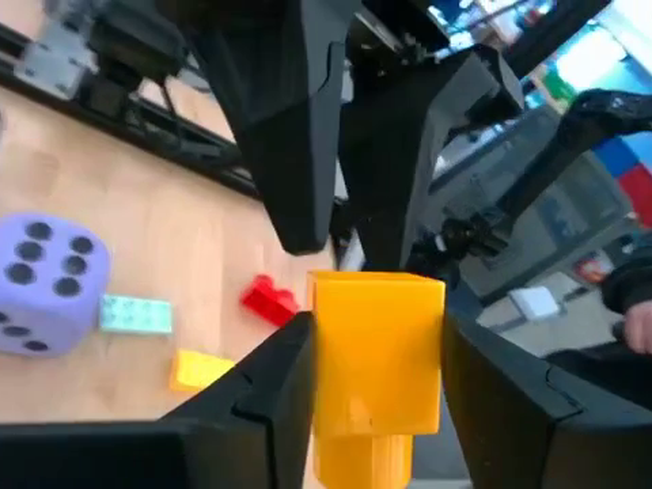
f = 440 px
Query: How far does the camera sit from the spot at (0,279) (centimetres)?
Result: 28.1 cm
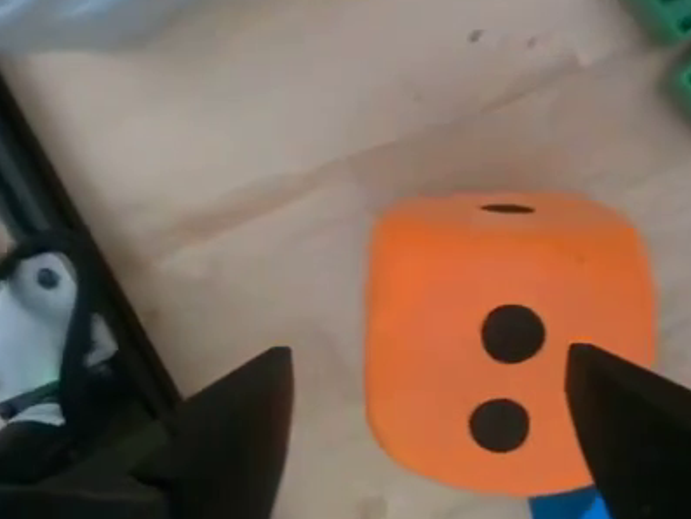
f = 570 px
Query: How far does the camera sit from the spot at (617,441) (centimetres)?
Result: 8.4 cm
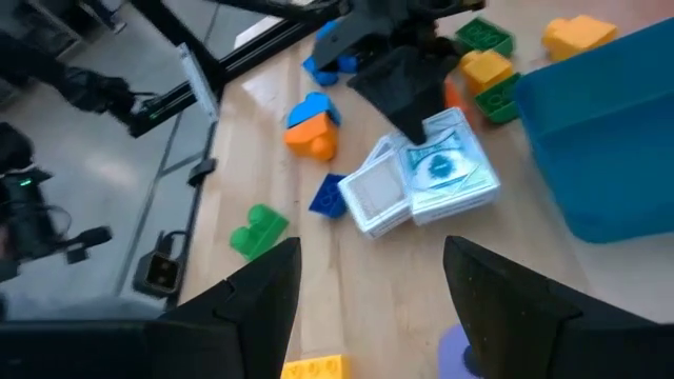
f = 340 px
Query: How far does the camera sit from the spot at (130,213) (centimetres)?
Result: 241.2 cm
